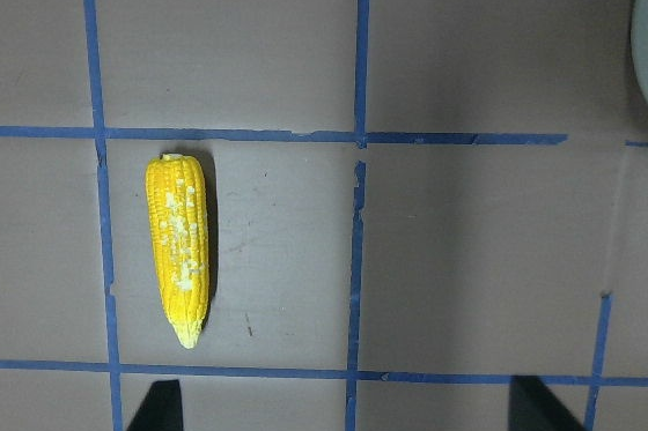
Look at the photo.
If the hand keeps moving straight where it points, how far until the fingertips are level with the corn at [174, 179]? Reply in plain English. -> The forward distance from the fingertips along the tool axis to the corn at [174, 179] is 29.6 cm.
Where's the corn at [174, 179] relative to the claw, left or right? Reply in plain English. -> In the photo, the corn at [174, 179] is found to the left of the gripper.
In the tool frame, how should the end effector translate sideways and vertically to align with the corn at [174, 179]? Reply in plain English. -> To line the gripper up with the corn at [174, 179] in its own frame, it should move 12.0 cm to the left and 4.0 cm up.
